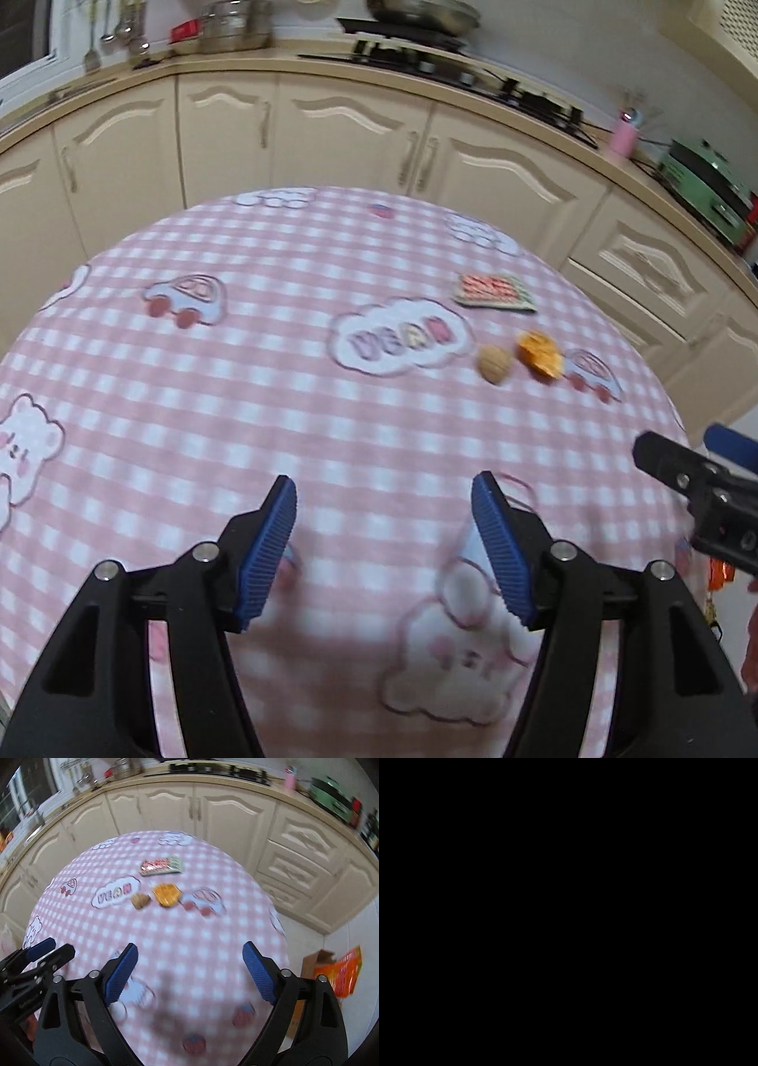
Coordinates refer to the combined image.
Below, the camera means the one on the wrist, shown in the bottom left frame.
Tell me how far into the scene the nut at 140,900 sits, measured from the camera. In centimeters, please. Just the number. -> 22
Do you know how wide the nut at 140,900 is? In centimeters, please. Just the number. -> 3
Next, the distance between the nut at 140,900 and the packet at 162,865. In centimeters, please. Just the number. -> 7
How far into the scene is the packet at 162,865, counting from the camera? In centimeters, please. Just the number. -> 24
